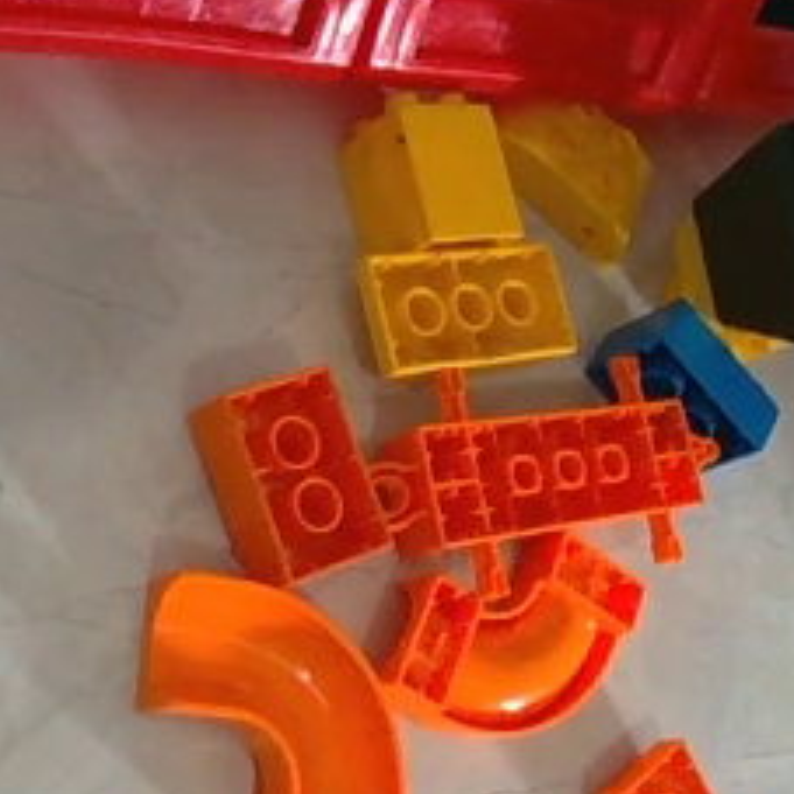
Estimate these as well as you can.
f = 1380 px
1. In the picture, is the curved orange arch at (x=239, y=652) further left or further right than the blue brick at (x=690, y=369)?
left
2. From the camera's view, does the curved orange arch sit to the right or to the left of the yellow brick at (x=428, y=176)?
left
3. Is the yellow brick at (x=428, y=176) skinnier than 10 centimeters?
yes
